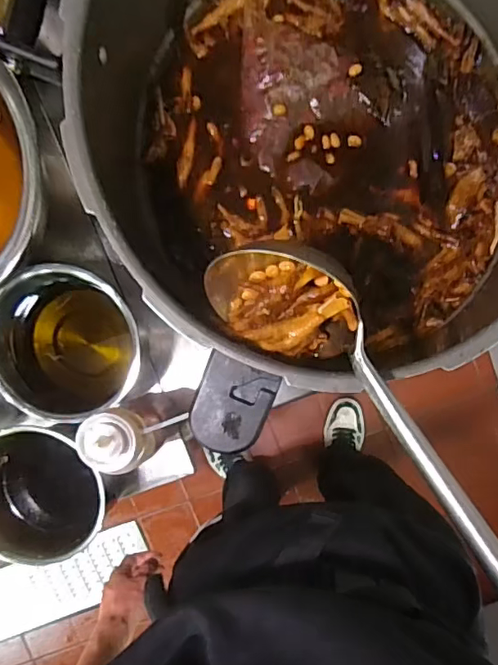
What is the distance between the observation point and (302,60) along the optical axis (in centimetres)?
55.2

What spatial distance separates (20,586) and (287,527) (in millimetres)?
1348

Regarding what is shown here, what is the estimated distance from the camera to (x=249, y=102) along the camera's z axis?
562 mm

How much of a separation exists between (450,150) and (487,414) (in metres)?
1.068

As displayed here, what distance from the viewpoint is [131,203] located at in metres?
0.549

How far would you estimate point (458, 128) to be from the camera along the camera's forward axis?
21.78 inches

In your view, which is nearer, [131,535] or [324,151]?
[324,151]

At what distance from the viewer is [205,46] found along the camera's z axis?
0.571m

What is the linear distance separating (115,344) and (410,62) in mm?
436

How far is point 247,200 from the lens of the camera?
556 millimetres

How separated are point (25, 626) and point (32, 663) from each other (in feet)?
0.361

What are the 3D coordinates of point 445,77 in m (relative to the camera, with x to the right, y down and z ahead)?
(0.187, -0.230, 0.555)

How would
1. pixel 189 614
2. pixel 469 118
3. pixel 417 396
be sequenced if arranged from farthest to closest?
pixel 417 396 → pixel 469 118 → pixel 189 614

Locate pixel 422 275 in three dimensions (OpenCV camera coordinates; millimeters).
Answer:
(175, -53, 553)

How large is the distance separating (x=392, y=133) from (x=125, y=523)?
1271mm

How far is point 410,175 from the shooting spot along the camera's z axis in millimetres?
557

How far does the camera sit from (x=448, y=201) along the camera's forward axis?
55.2cm

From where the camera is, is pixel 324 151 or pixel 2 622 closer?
pixel 324 151

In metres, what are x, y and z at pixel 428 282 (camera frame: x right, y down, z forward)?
(0.181, -0.046, 0.550)

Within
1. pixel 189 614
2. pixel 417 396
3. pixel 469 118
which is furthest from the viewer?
pixel 417 396

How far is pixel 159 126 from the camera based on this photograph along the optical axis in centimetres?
56.1

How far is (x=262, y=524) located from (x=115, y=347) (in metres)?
0.304

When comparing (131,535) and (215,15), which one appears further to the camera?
(131,535)
